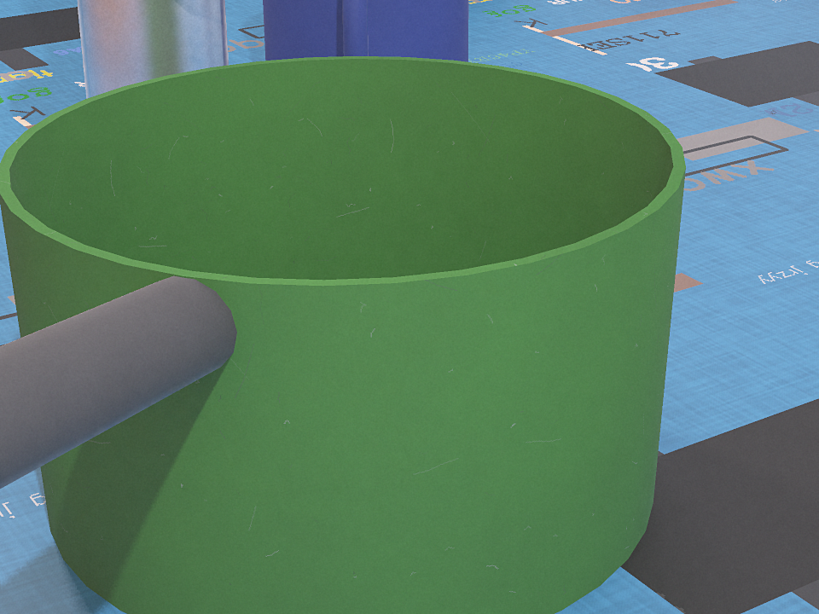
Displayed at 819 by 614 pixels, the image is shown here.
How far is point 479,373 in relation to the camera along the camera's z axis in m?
0.337

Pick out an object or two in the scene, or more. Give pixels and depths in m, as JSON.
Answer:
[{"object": "pot", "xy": [343, 384], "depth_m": 0.331}]

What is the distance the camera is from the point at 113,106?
17.45 inches

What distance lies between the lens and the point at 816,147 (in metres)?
0.685

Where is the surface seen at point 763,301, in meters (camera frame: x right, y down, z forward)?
(0.121, -0.002, 0.541)

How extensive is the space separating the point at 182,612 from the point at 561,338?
110mm

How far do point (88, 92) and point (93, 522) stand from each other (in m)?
0.238

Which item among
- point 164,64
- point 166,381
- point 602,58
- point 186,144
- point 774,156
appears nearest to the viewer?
point 166,381

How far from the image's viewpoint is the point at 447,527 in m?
0.352

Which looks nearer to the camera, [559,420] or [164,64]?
[559,420]

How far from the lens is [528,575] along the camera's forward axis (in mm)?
368

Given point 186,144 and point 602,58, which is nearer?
point 186,144

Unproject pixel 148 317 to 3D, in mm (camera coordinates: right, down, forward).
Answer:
(-50, 2, 301)

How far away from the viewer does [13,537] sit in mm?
411

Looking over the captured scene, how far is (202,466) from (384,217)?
16.3 cm

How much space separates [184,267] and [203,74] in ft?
0.193

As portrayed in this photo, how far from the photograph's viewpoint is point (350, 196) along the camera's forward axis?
48.9cm

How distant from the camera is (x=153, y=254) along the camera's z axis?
46.9 centimetres
